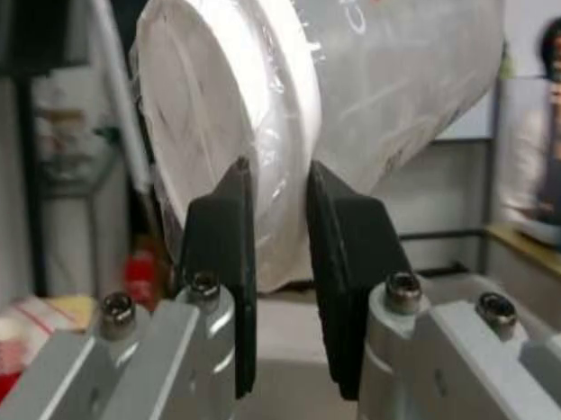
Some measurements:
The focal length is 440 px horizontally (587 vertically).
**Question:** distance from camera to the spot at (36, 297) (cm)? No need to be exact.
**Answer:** ~119 centimetres

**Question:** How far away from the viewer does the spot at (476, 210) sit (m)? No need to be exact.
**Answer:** ~3.04 metres

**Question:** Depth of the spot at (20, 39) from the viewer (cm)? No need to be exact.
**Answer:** ~80 centimetres

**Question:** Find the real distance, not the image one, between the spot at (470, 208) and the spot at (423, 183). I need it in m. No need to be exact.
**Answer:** ~0.39 metres

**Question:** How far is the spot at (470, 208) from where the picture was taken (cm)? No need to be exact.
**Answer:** ~302 centimetres

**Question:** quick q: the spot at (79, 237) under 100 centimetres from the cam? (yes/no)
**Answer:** no

